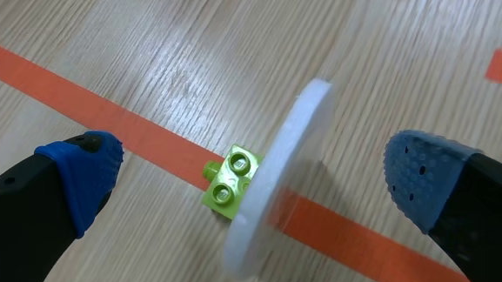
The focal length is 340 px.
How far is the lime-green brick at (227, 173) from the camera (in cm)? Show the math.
Actual span: about 3.3 cm
Edge pixels: (211, 209), (240, 147)
Span in the image = sqrt((240 - 211)^2 + (209 - 147)^2) = 68 px
Depth = focal length * actual span / span in the image = 340 * 3.3 / 68 = 16.5 cm
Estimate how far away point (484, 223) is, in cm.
7.5
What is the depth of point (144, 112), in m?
0.20
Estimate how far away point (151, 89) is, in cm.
20.6
